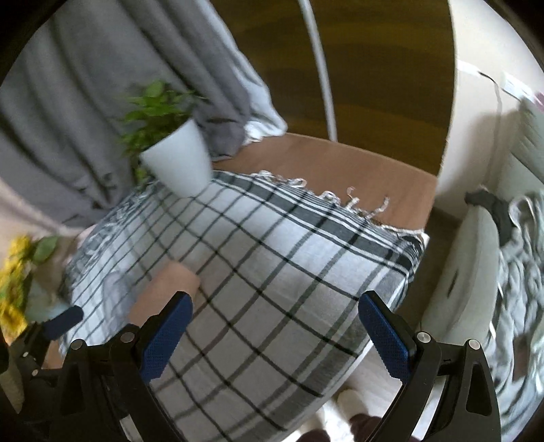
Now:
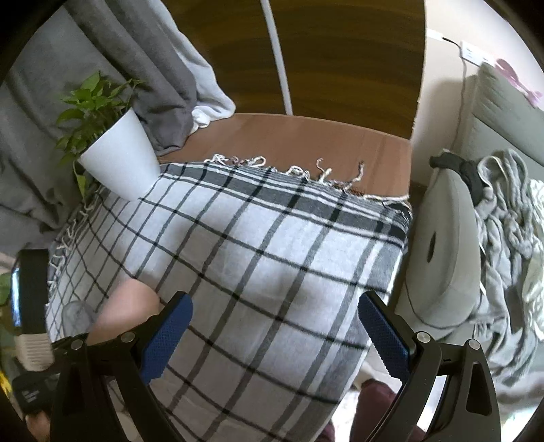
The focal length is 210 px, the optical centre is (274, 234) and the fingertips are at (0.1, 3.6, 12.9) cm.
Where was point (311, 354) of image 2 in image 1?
[307, 349]
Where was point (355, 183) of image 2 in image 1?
[378, 213]
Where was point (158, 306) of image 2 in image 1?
[196, 288]
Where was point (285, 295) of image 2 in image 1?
[298, 298]
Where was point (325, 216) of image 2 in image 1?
[345, 239]
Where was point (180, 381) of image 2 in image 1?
[197, 351]
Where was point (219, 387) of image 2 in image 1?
[226, 362]
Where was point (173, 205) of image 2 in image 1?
[220, 209]
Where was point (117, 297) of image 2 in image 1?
[157, 276]
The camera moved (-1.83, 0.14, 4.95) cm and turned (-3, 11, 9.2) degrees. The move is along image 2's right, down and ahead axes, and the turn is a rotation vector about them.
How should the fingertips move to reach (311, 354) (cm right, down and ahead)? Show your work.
Match in image 1: (307, 349)
Lens distortion: too large to triangulate
Depth ≈ 17.0 cm
Right of the camera ≈ 3.4 cm
Down from the camera ≈ 11.2 cm
From the fingertips = (right, down, depth) − fingertips = (3.4, 11.2, 17.0) − (0.1, 3.6, 12.9) = (3.3, 7.6, 4.1) cm
Between the fingers? no
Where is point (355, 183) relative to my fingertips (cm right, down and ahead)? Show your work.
Match in image 1: (378, 213)
Lens distortion: too large to triangulate
Depth ≈ 26.4 cm
Right of the camera ≈ 11.0 cm
Down from the camera ≈ -6.9 cm
From the fingertips = (right, down, depth) − fingertips = (11.0, -6.9, 26.4) − (0.1, 3.6, 12.9) = (10.9, -10.5, 13.5) cm
Between the fingers? no
